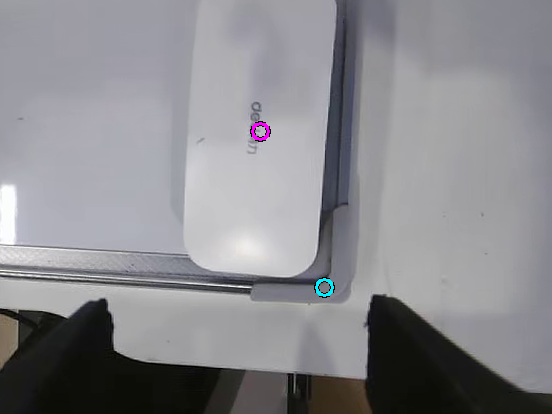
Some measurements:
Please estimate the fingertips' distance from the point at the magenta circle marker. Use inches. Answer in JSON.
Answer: {"result_in": 5}
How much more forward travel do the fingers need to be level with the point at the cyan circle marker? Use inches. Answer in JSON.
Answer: {"result_in": 4}
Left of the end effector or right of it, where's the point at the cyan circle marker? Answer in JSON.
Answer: {"result": "right"}
